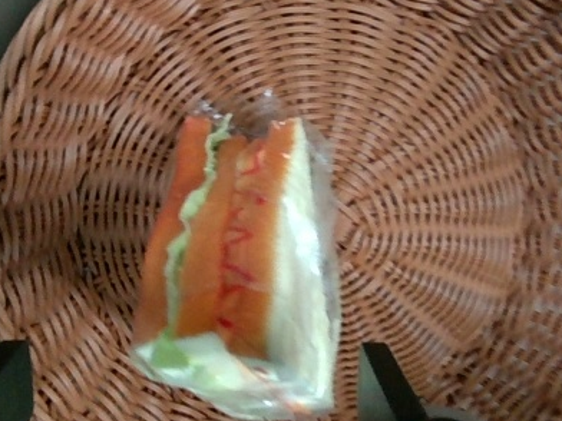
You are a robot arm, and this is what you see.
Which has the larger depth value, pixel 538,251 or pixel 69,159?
Pixel 538,251

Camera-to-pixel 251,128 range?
9.7 inches

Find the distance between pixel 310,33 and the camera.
9.8 inches

